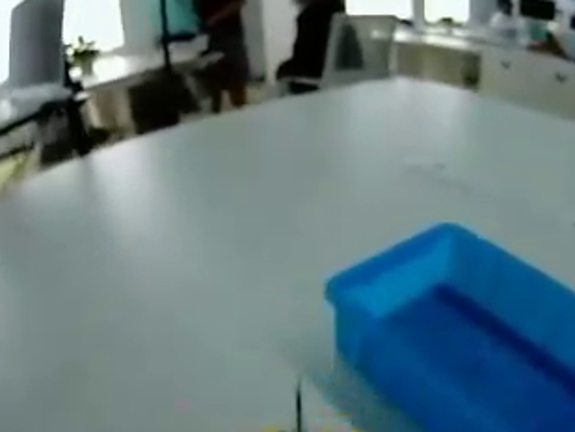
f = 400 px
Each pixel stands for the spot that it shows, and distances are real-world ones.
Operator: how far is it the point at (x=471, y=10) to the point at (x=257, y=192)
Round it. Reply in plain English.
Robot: Straight line: 588 cm.
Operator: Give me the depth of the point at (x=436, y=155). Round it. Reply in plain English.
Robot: 54 cm.
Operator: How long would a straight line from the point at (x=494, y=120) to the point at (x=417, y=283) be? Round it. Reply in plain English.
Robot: About 58 cm, straight-line.
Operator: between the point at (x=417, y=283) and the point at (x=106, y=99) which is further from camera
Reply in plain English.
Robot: The point at (x=106, y=99) is farther.
